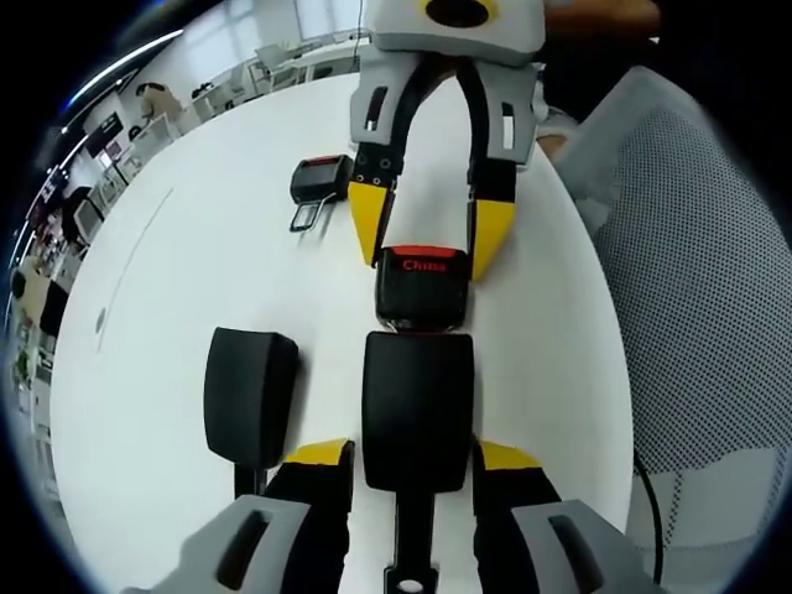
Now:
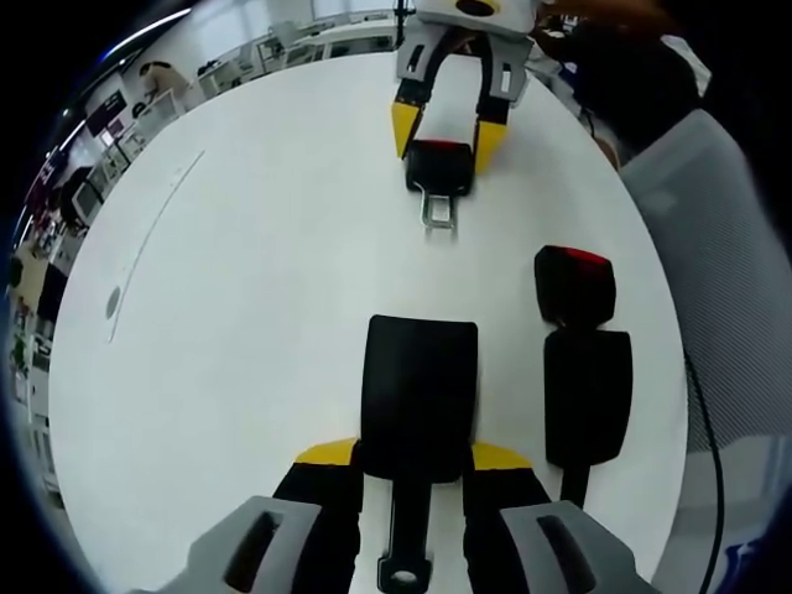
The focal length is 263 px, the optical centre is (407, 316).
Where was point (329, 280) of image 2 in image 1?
[220, 293]
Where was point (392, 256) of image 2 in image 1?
[263, 270]
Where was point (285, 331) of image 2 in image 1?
[190, 332]
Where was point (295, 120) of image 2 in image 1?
[236, 155]
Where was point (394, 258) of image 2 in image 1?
[263, 271]
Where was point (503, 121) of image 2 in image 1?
moved
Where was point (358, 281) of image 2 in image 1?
[236, 293]
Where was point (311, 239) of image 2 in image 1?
[216, 261]
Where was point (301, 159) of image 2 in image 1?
[228, 192]
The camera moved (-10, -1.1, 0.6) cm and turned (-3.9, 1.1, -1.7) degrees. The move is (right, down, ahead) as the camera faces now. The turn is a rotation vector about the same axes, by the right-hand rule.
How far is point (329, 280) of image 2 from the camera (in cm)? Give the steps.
Same point in image 1: (220, 293)
Lens distortion: too large to triangulate
Depth by eye ≈ 15.6 cm
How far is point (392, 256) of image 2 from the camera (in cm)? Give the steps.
Same point in image 1: (263, 270)
Lens distortion: too large to triangulate
Depth by eye ≈ 16.2 cm
